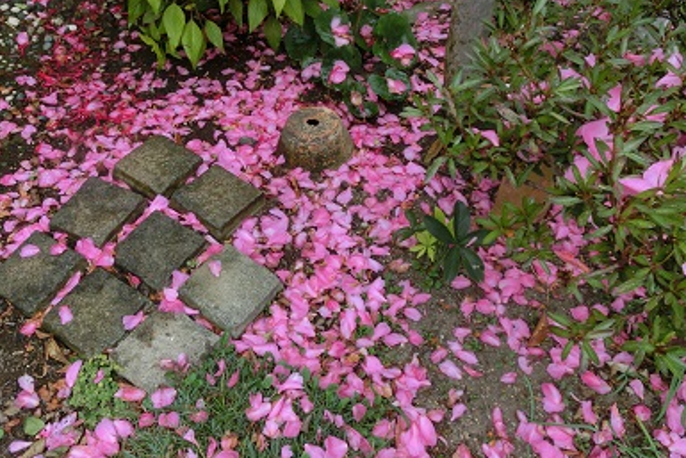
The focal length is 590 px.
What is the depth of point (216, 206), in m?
1.500
